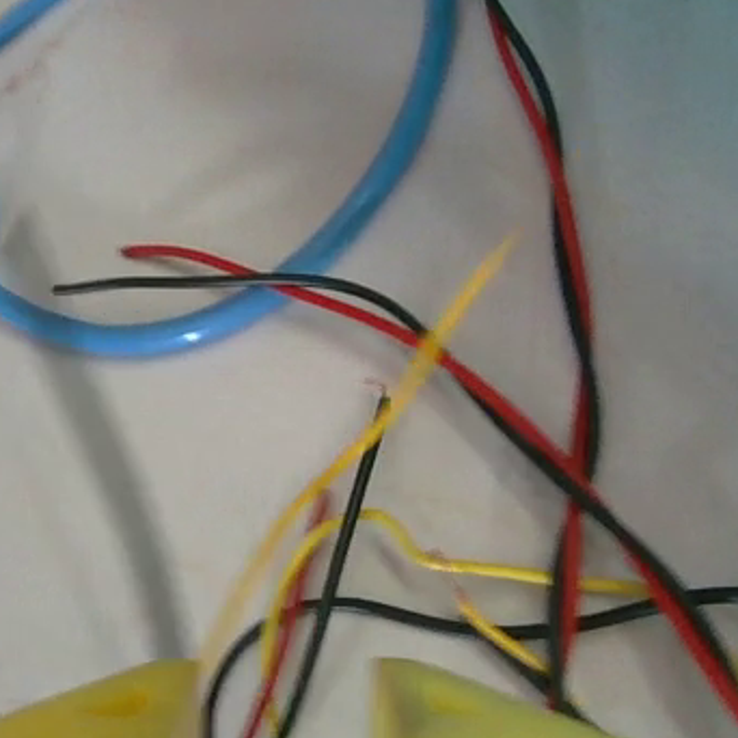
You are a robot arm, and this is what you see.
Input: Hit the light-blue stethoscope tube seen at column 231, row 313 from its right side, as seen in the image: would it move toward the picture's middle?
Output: no
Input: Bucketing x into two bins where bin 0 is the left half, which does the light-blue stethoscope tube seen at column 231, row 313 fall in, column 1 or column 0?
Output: column 0
